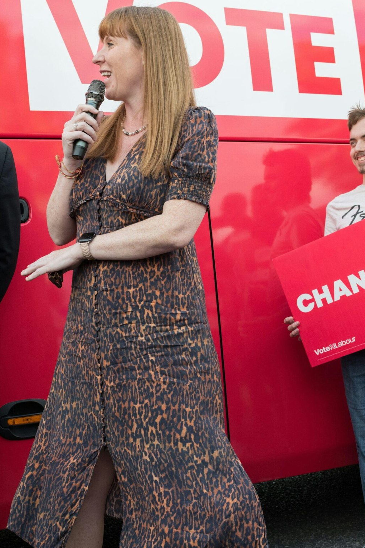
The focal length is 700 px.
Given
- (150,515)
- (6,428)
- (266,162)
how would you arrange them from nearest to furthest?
1. (150,515)
2. (6,428)
3. (266,162)

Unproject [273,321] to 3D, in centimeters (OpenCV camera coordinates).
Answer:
(36, 19, 275)

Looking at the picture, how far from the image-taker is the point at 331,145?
2.89 meters

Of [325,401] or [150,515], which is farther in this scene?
[325,401]

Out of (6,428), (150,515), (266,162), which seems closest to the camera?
(150,515)

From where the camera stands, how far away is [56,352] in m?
2.40

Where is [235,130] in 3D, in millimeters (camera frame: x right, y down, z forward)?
(205, -551, 2719)

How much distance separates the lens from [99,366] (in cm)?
177

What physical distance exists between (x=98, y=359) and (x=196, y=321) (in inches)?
10.8

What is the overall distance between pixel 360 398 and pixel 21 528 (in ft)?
4.73

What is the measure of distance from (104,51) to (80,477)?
112 cm

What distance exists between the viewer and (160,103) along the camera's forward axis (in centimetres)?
184

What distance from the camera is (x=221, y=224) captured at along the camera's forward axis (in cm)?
268

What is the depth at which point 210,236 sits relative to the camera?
8.71 ft

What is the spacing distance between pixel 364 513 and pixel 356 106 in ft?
6.09

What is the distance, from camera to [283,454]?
2.69 metres

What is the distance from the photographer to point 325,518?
320cm

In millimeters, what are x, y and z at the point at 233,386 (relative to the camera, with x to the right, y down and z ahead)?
(195, 429, 2645)

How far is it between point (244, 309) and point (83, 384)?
1045mm

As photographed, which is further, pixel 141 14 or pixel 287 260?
pixel 287 260

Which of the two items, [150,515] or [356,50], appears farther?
[356,50]

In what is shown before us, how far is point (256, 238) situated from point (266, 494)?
1763mm

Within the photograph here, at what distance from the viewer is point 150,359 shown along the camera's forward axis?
175 cm
